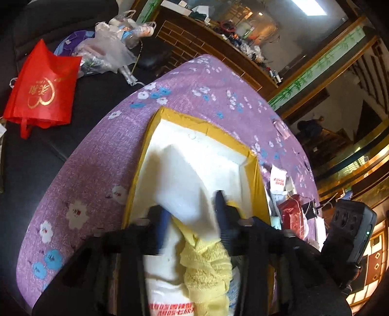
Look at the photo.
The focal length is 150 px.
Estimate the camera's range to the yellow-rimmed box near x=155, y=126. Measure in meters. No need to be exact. 0.16m.
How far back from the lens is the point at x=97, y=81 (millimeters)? 551mm.
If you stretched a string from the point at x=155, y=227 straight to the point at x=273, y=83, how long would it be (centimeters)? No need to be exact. 133cm.
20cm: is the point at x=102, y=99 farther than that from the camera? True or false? True.
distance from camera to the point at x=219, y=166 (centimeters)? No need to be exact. 24cm.
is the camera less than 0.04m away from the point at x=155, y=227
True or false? False.
